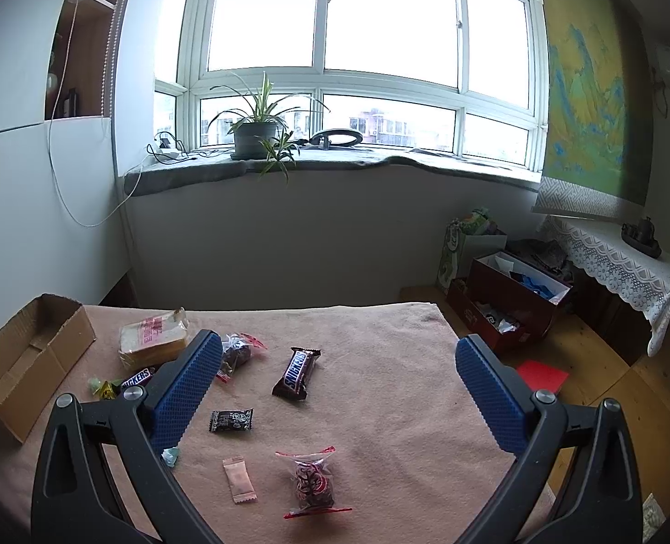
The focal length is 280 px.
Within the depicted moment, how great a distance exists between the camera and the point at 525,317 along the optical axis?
25.56 inches

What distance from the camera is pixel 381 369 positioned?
1.143 feet

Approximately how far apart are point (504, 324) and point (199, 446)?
2.457ft

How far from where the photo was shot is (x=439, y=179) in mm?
830

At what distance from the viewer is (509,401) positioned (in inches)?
2.62

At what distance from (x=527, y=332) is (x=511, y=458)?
569 millimetres

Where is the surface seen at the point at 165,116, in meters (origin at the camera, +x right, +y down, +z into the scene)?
(-0.842, -0.750, 1.046)

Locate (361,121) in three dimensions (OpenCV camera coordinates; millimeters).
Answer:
(147, -844, 1420)

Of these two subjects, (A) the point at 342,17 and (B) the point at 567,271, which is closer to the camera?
(B) the point at 567,271

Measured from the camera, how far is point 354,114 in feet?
4.575

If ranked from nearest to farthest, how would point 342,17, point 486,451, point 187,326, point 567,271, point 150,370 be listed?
point 486,451, point 150,370, point 187,326, point 567,271, point 342,17

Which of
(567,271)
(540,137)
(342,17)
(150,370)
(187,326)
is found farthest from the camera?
(540,137)

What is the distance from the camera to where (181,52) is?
990 millimetres

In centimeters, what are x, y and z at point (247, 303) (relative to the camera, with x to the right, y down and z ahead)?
(-29.6, 10.8, 92.9)

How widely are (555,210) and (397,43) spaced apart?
1.256m

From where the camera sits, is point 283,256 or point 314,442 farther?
point 283,256

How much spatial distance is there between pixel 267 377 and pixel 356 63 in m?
1.610

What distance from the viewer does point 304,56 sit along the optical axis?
3.924 ft

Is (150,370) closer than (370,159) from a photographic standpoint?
Yes

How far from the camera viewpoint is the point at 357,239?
885mm

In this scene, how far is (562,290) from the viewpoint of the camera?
0.657 m

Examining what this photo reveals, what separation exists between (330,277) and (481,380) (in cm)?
85.3

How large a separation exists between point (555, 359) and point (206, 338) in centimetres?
91.7
